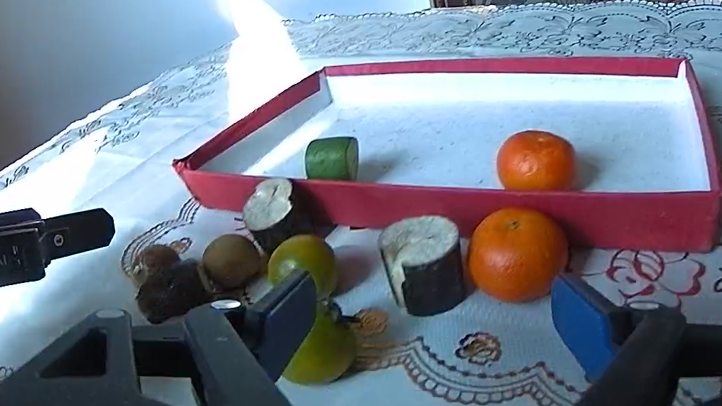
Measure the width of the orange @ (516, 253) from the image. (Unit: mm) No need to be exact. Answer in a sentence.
It measures about 42 mm.
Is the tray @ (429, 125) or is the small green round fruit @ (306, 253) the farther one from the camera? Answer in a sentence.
The tray is further away.
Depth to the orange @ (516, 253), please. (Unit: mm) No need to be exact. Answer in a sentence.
I'd estimate 210 mm.
